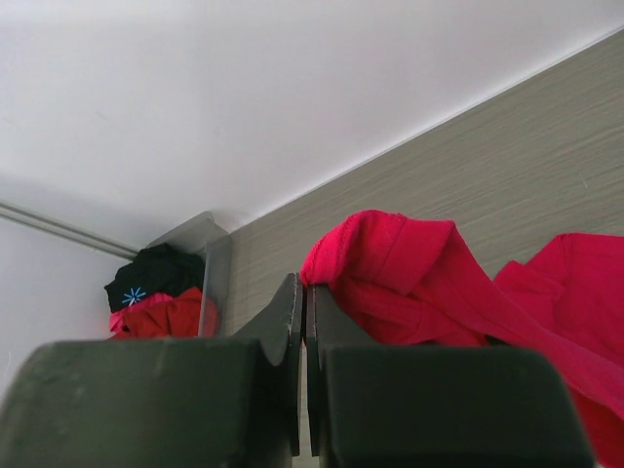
Operator: Can you tell how far the point at 48,26 is from the camera? (Unit: cm) Leave out the unit.
Robot: 48.9
Operator: Along the viewing direction, how far away is the point at 442,413? (Unit: cm) Leave out the unit.
Robot: 3.1
Operator: For this image, determine the depth of the point at 389,253. (Unit: cm) Leave out the unit.
Robot: 14.3
